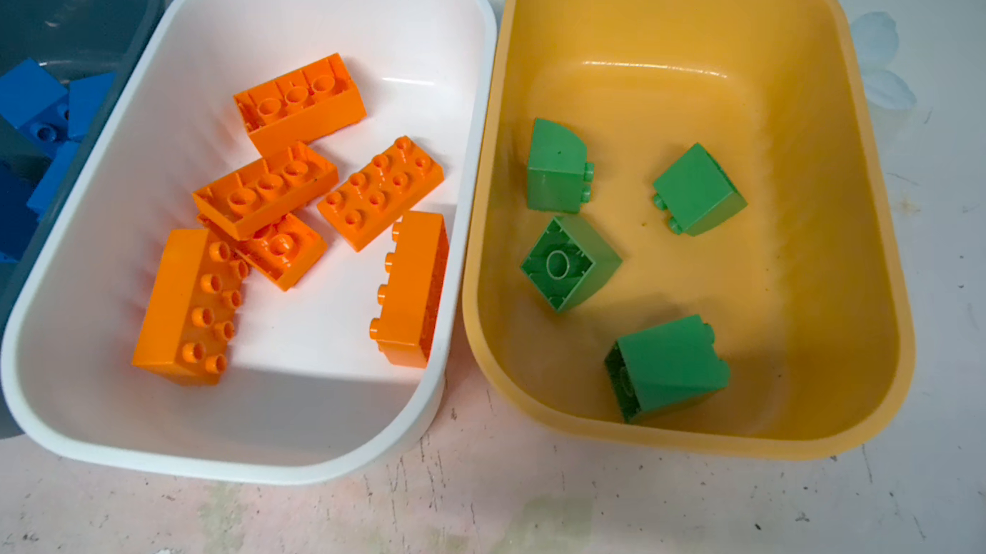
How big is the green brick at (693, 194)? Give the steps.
Actual size ~ 3.6 cm
Endpoints: (671, 165), (716, 225)
Size in the image = sqrt((716 - 671)**2 + (225 - 165)**2) = 75 px
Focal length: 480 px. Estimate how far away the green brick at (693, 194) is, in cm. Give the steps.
Distance = focal length * actual size / size in the image = 480 * 3.6 / 75 = 23.0 cm
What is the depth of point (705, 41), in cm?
28.5
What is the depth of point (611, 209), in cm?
26.7
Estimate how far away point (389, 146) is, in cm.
27.1
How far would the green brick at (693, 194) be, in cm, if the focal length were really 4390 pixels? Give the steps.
Distance = focal length * actual size / size in the image = 4390 * 3.6 / 75 = 210.7 cm
